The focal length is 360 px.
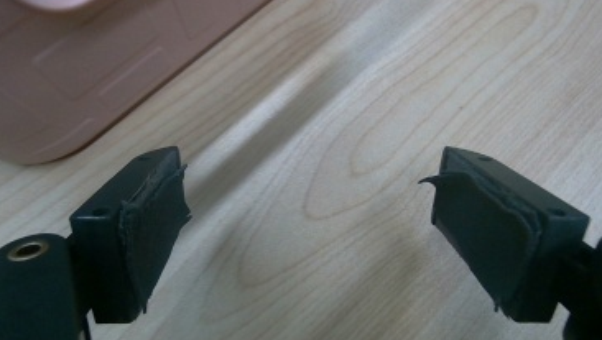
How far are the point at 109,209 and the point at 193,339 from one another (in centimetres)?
5.6

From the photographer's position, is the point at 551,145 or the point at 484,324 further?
the point at 551,145

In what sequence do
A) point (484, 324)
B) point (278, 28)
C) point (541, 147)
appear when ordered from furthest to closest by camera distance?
point (278, 28) → point (541, 147) → point (484, 324)

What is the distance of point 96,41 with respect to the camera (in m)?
0.100

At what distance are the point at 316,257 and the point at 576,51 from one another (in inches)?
4.93

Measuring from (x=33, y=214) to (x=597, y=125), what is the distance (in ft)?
0.646

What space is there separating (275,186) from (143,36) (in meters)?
0.064

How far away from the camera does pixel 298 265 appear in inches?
4.37

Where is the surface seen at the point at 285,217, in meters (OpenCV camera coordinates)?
(-0.005, 0.016, 0.117)

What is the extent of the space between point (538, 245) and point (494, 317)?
0.048 meters

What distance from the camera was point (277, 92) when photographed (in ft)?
0.441

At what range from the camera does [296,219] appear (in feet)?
0.382

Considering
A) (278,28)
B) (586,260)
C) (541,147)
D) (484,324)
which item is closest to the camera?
(586,260)

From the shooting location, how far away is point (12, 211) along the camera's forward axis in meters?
0.119

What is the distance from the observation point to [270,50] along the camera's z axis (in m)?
0.142

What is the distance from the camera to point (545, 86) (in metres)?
0.133

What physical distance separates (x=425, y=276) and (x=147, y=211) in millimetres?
82

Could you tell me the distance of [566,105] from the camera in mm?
130

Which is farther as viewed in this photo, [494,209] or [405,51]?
[405,51]

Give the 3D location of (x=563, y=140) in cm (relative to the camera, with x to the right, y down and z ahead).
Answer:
(8.9, -1.0, 12.5)

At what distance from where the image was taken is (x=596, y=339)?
0.062 metres

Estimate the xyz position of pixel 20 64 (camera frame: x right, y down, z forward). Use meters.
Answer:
(-0.072, -0.027, 0.088)
